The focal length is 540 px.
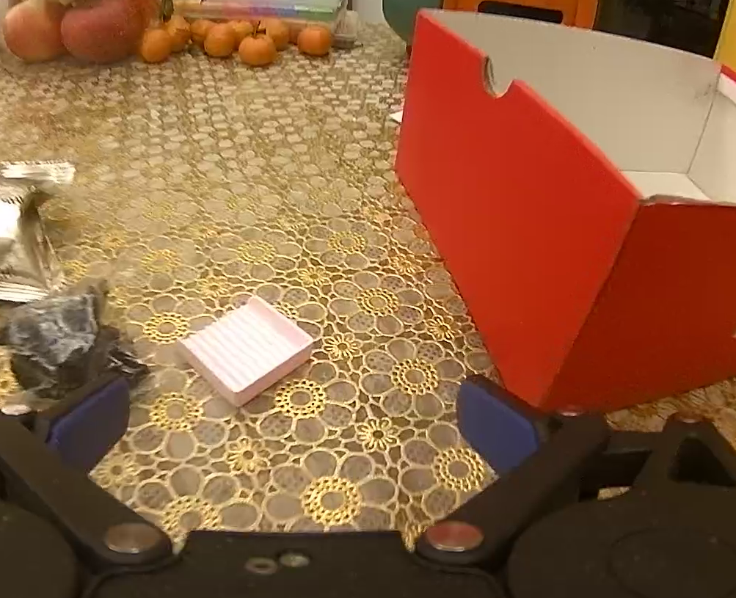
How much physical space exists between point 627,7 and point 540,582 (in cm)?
196.8

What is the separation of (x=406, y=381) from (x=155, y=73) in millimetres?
393

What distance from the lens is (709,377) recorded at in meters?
0.231

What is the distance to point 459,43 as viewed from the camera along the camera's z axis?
238 millimetres

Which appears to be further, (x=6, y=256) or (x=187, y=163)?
(x=187, y=163)

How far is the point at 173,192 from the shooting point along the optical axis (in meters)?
0.304

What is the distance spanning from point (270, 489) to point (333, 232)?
0.154 metres

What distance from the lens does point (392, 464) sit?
0.195 meters

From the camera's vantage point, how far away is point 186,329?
0.228 metres

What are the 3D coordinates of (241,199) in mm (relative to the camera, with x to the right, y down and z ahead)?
(-73, -57, 306)

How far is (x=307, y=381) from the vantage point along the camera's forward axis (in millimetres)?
218

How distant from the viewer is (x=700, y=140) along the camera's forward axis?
0.391 metres

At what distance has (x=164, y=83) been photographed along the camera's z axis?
0.433 metres

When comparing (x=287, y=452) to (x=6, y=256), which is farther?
(x=6, y=256)

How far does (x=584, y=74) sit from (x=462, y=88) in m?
0.148

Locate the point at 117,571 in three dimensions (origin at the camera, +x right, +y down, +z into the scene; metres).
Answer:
(-0.026, 0.031, 0.050)

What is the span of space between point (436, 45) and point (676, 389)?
20.8 cm

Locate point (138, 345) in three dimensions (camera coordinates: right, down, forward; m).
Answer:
(-0.097, 0.021, 0.218)

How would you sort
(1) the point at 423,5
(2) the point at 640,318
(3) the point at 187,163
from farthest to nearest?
(1) the point at 423,5
(3) the point at 187,163
(2) the point at 640,318

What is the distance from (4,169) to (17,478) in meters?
0.252

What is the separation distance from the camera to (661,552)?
0.177 feet

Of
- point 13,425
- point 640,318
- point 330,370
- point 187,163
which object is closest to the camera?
point 13,425

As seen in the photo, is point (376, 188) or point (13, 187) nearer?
point (13, 187)
